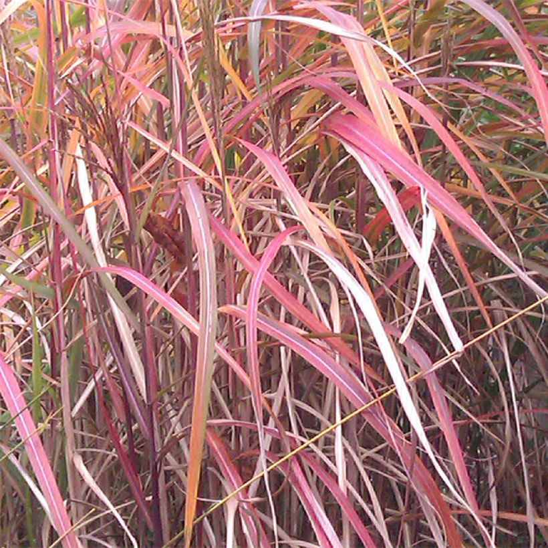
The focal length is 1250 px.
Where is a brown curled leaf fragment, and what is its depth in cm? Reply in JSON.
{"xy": [166, 236], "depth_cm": 170.2}
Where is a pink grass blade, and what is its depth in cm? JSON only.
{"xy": [253, 346], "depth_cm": 148.2}
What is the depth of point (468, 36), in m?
2.03
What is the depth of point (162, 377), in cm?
197.6
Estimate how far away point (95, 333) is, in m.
1.85
